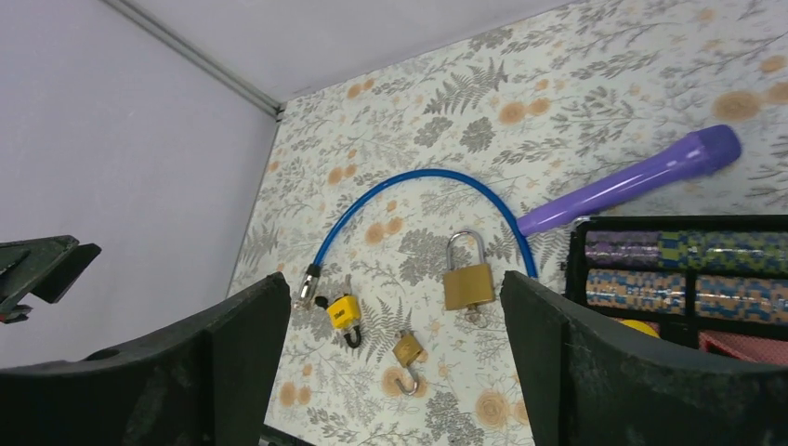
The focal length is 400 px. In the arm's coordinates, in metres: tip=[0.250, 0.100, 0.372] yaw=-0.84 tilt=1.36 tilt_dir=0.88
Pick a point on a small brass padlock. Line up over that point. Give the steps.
Small brass padlock: at (405, 349)
Going straight down, the gripper lands at: (602, 364)
Offset right in the image ≈ -0.242 m
Offset up in the image ≈ 0.036 m
Image right, in the arm's axes = (cos(yaw), sin(yaw)) = (cos(-0.84), sin(-0.84)) = (0.667, -0.745)
Image up, in the arm's axes = (-sin(yaw), cos(yaw)) = (0.745, 0.667)
Move = offset right × image right + offset up × image up = -0.242 × (0.667, -0.745) + 0.036 × (0.745, 0.667) = (-0.135, 0.204) m
Target = tip + move = (0.250, 0.100) + (-0.135, 0.204) = (0.115, 0.304) m
Length of the move = √((-0.135)² + 0.204²) = 0.245 m
Lined up before moving (within 0.02 m)? 0.245 ≥ 0.02, so no
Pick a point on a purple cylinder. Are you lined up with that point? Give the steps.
Purple cylinder: at (632, 181)
Going straight down, the gripper lands at: (602, 364)
Offset right in the image ≈ 0.073 m
Offset up in the image ≈ 0.185 m
Image right, in the arm's axes = (cos(yaw), sin(yaw)) = (cos(-0.84), sin(-0.84)) = (0.667, -0.745)
Image up, in the arm's axes = (-sin(yaw), cos(yaw)) = (0.745, 0.667)
Move = offset right × image right + offset up × image up = 0.073 × (0.667, -0.745) + 0.185 × (0.745, 0.667) = (0.187, 0.069) m
Target = tip + move = (0.250, 0.100) + (0.187, 0.069) = (0.437, 0.169) m
Length of the move = √(0.187² + 0.069²) = 0.199 m
Lined up (within 0.02 m)? 0.199 ≥ 0.02, so no
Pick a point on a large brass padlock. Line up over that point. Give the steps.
Large brass padlock: at (466, 283)
Going straight down, the gripper lands at: (602, 364)
Offset right in the image ≈ -0.139 m
Offset up in the image ≈ 0.110 m
Image right, in the arm's axes = (cos(yaw), sin(yaw)) = (cos(-0.84), sin(-0.84)) = (0.667, -0.745)
Image up, in the arm's axes = (-sin(yaw), cos(yaw)) = (0.745, 0.667)
Move = offset right × image right + offset up × image up = -0.139 × (0.667, -0.745) + 0.110 × (0.745, 0.667) = (-0.011, 0.177) m
Target = tip + move = (0.250, 0.100) + (-0.011, 0.177) = (0.239, 0.277) m
Length of the move = √((-0.011)² + 0.177²) = 0.177 m
Lined up before moving (within 0.02 m)? 0.177 ≥ 0.02, so no
